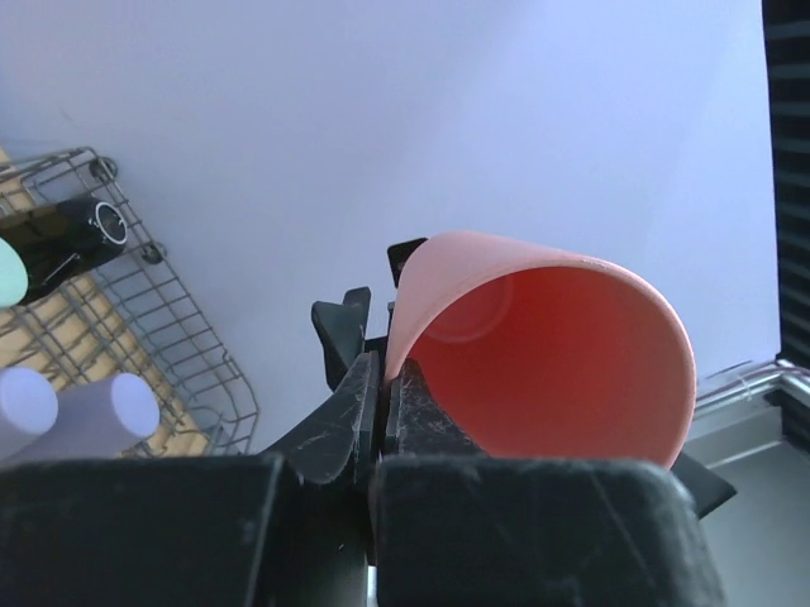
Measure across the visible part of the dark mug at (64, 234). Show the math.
Actual size ~ 7.4 cm
Opposite edges: (55, 204), (77, 275)
Size in the image = sqrt((77 - 55)**2 + (275 - 204)**2) = 74 px
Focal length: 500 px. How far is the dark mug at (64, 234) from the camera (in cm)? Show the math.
Distance = focal length * actual size / size in the image = 500 * 7.4 / 74 = 50.0 cm
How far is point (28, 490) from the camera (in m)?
0.033
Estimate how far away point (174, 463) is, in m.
0.035
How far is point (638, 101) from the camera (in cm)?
65.2
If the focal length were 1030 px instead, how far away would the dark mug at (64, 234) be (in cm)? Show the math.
Distance = focal length * actual size / size in the image = 1030 * 7.4 / 74 = 103.0 cm
